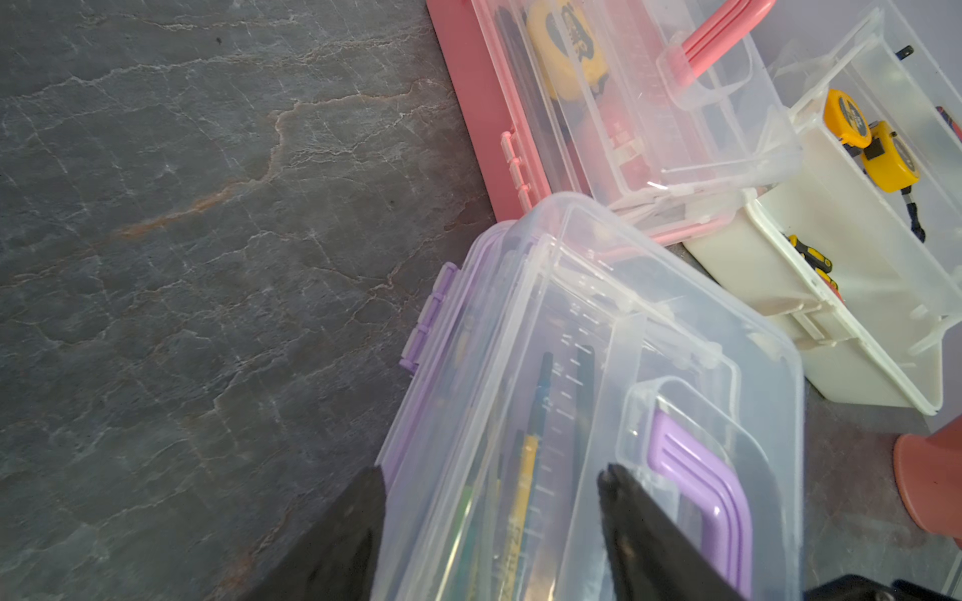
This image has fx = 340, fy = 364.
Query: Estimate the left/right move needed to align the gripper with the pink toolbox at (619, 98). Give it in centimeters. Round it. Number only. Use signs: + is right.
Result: +7
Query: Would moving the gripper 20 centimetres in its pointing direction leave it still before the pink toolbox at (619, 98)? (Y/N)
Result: N
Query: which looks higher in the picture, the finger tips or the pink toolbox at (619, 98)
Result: the pink toolbox at (619, 98)
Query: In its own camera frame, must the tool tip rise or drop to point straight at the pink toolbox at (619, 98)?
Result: up
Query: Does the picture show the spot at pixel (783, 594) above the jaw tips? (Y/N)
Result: N
